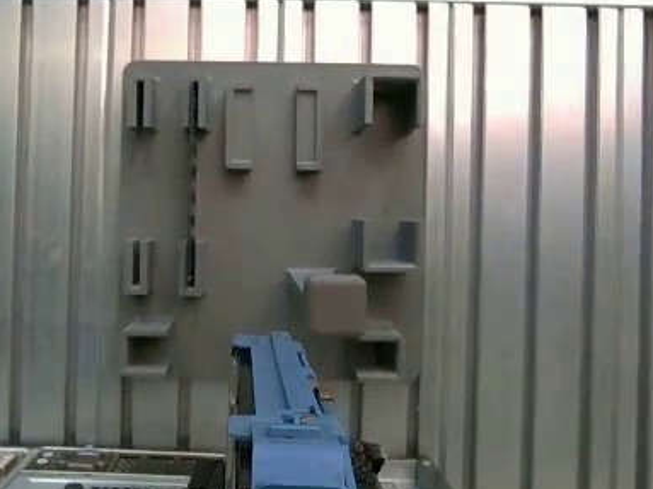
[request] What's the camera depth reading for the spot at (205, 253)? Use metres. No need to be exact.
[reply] 0.44 m.
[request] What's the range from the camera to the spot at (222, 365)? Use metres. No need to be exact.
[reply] 0.46 m.
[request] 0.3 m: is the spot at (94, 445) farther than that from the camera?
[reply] Yes.
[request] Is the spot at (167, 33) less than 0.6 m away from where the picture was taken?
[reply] Yes.
